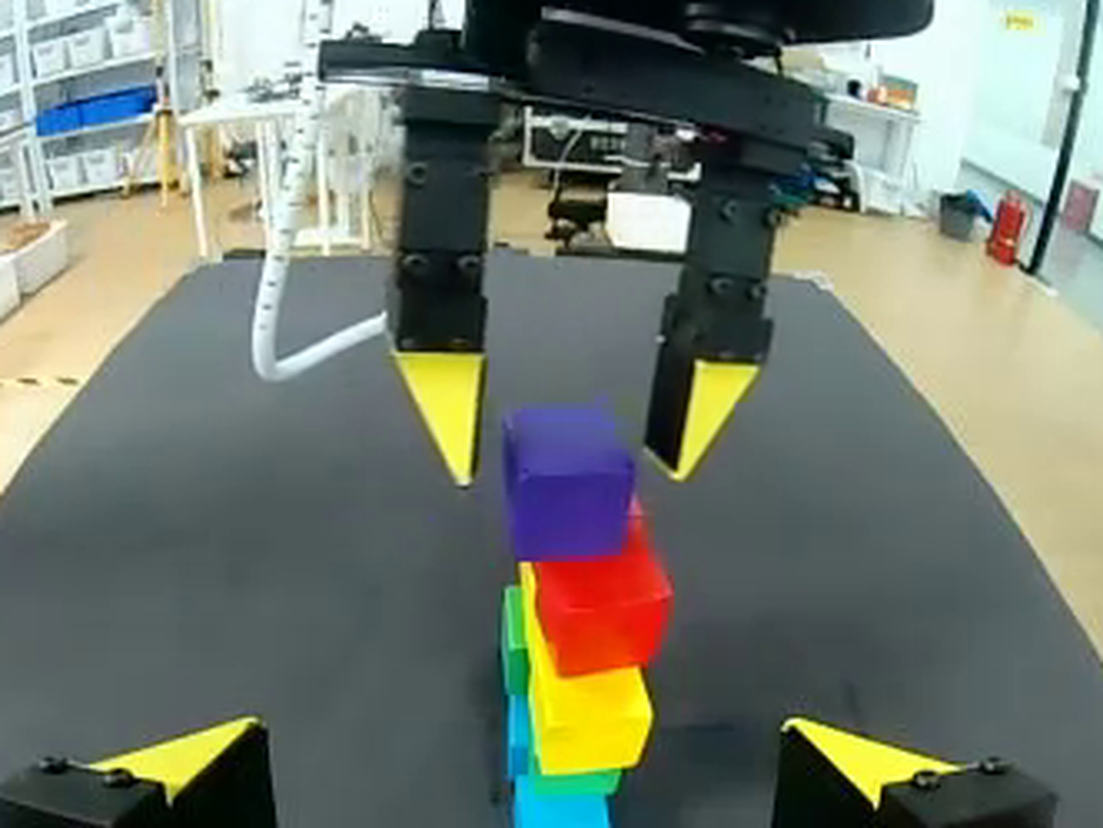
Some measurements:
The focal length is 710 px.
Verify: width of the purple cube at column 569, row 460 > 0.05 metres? no
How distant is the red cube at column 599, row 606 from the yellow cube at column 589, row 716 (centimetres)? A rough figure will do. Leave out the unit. 3
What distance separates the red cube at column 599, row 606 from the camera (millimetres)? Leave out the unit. 185
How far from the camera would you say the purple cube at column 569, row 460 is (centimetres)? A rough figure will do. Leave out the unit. 18
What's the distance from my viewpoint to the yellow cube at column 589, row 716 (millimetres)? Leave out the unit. 192
